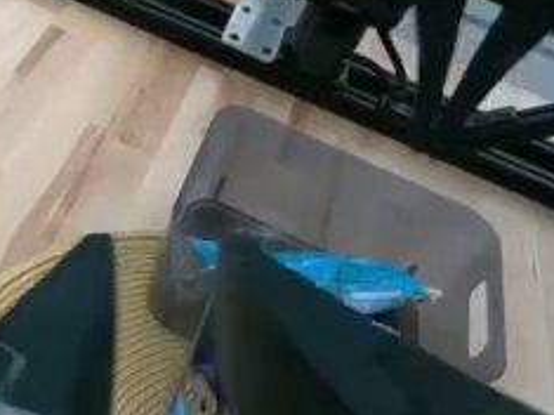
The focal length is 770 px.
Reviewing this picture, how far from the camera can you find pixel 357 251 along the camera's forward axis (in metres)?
0.580

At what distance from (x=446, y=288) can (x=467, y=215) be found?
0.052 meters

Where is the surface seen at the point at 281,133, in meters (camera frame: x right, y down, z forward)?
(0.001, -0.050, 0.520)

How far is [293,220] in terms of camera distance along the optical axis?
57.0 centimetres

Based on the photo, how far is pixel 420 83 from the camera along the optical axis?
1.064 feet

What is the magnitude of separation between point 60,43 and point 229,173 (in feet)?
0.637

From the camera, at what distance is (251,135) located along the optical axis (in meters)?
0.523

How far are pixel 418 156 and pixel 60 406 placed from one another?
660 millimetres

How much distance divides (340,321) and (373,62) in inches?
27.22

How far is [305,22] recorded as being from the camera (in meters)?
0.668

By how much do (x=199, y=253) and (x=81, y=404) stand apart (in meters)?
0.393

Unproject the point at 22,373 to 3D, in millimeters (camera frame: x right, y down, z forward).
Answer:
(-22, 14, 64)

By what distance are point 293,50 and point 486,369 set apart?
34.2cm

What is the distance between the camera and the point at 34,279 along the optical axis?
17.80 inches

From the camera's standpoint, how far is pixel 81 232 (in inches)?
19.45

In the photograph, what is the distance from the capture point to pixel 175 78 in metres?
0.644

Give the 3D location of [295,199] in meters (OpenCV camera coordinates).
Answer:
(0.010, -0.007, 0.559)

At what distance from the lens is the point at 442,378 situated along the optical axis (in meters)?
0.072
